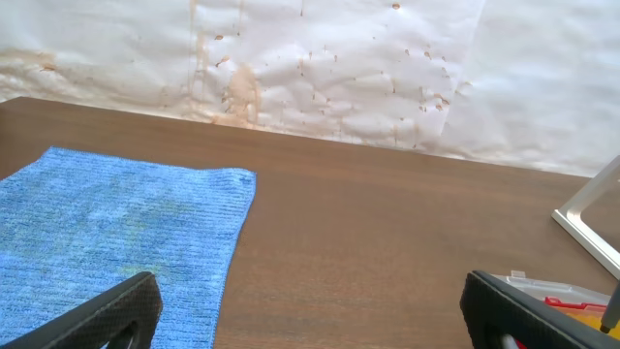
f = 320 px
[request] How far is the tip box @ (556,297) away from the spot at (164,56)?
(1) 316 mm (2) 661 mm
[reply] 2
[request] Which object lies further away from the lens, the tip box @ (556,297) or the spot at (442,171)?
(1) the tip box @ (556,297) (2) the spot at (442,171)
[reply] 2
[request] Find the distance between the spot at (200,297) and the camera.
(1) 452 mm (2) 276 mm
[reply] 2
[request] Compute the depth of the spot at (275,322) in camera coordinates.
(1) 269 mm (2) 566 mm
[reply] 1
[request] Please estimate how far the spot at (127,33) lies from the spot at (200,297).
(1) 492 mm (2) 3032 mm (3) 1654 mm (4) 902 mm
[reply] 1
[request] the spot at (62,172) or the spot at (164,56) nearer to camera
(1) the spot at (62,172) (2) the spot at (164,56)
[reply] 1
[request] What is the depth value of the spot at (397,64)?
(1) 1156 mm (2) 128 mm (3) 555 mm (4) 267 mm
[reply] 3
[request] If I'm looking through this camera, how far away is the spot at (127,33)?
(1) 775 mm (2) 542 mm (3) 1109 mm (4) 378 mm
[reply] 2
